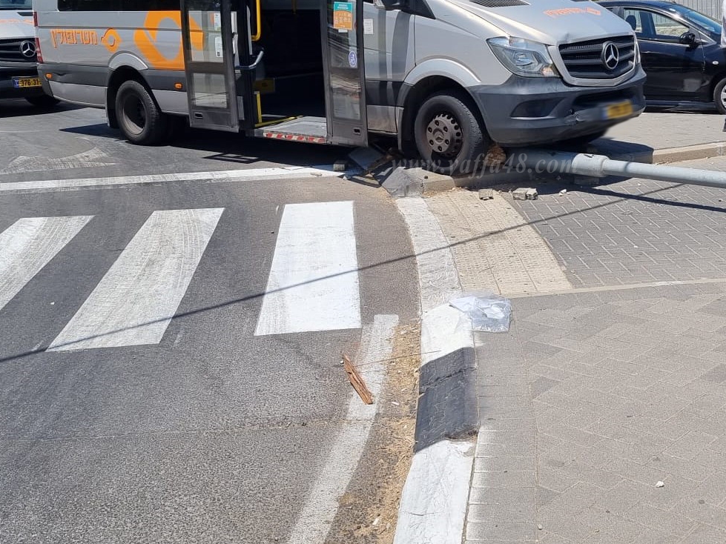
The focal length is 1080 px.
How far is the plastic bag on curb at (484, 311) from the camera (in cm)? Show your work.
Opposite edges: (451, 305), (511, 305)
True span ≈ 33.6 cm
Apparent span = 511 - 451 = 60 px
Depth = focal length × true span / apparent span = 1080 × 33.6 / 60 = 604.8 cm
